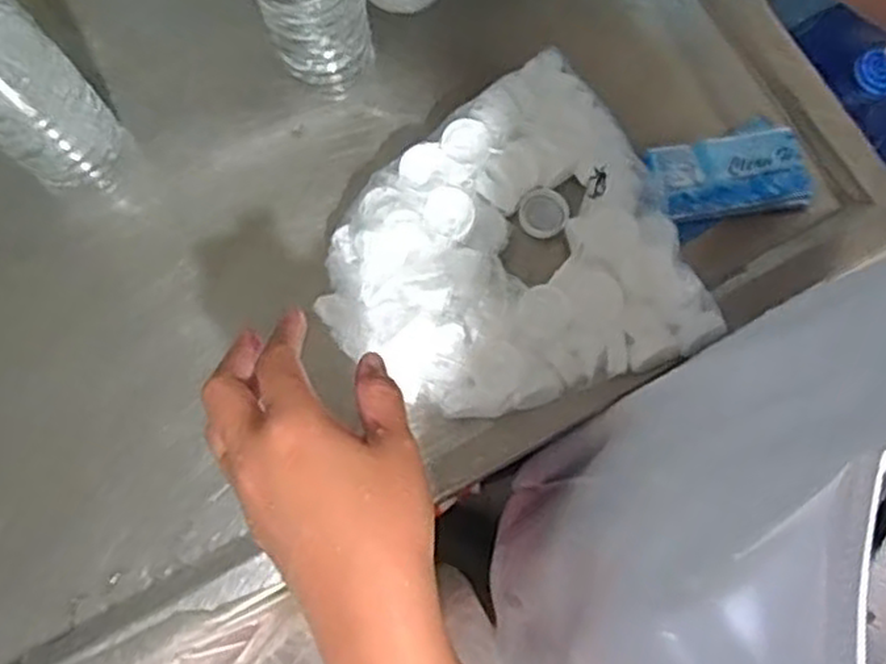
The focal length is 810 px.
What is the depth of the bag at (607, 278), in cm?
50.3
